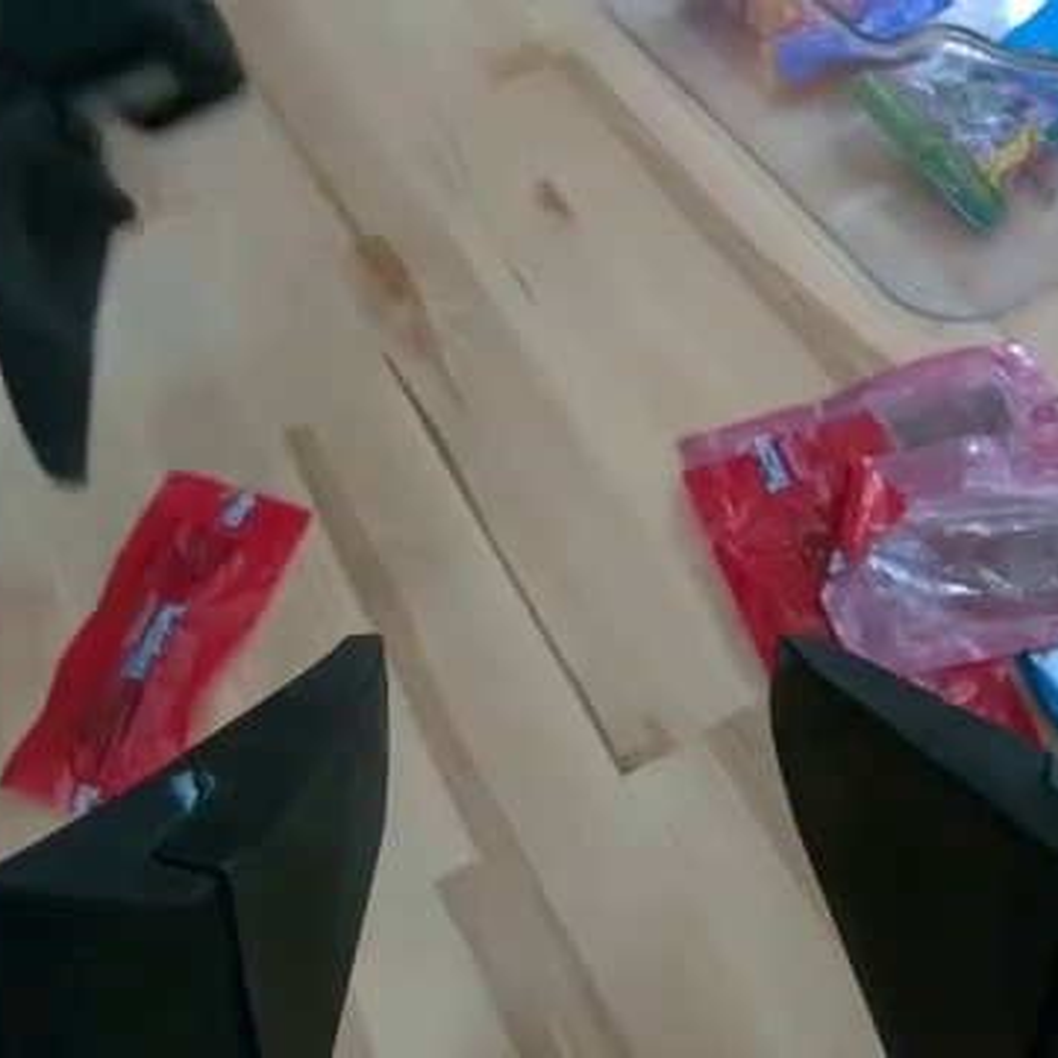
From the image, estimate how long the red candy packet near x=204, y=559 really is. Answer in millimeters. 109 millimeters
